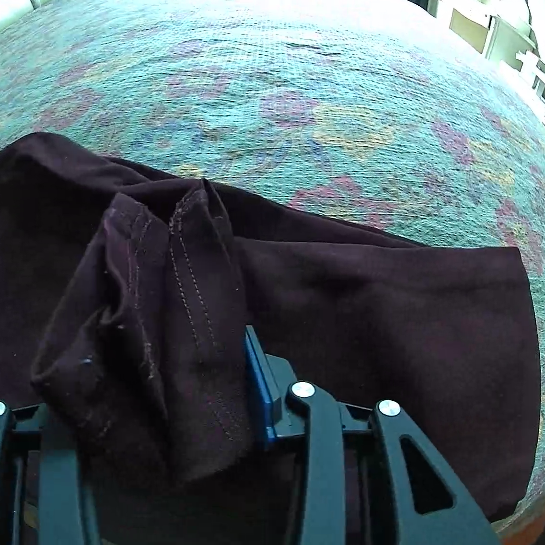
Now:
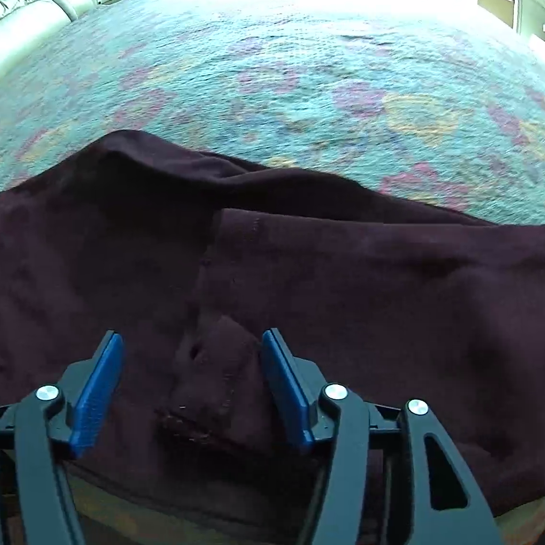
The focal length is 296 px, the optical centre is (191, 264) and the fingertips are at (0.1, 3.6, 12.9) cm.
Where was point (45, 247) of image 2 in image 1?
out of view
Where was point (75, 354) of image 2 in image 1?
out of view
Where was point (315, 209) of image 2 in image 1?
[218, 222]
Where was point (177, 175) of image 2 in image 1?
[79, 181]
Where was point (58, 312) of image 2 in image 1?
out of view
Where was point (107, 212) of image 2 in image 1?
[15, 216]
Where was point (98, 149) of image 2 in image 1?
[15, 151]
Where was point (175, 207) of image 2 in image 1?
[73, 215]
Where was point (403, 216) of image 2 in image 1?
[311, 234]
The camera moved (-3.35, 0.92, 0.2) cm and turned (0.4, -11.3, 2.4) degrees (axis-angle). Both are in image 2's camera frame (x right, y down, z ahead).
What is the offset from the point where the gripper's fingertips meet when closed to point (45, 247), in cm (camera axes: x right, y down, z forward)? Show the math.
In image 1: out of view, so can't triangulate
Depth ≈ 23.0 cm
Right of the camera ≈ -12.5 cm
Down from the camera ≈ -1.4 cm
Offset = (right, down, depth) - fingertips = (-12.5, -1.4, 23.0) - (0.1, 3.6, 12.9) = (-12.6, -5.0, 10.1) cm
Would the fingertips close on that exact spot? no
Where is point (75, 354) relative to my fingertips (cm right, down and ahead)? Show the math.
In image 1: out of view, so can't triangulate
Depth ≈ 17.5 cm
Right of the camera ≈ -7.6 cm
Down from the camera ≈ 5.8 cm
Offset = (right, down, depth) - fingertips = (-7.6, 5.8, 17.5) - (0.1, 3.6, 12.9) = (-7.7, 2.2, 4.6) cm
Would the fingertips close on that exact spot? no
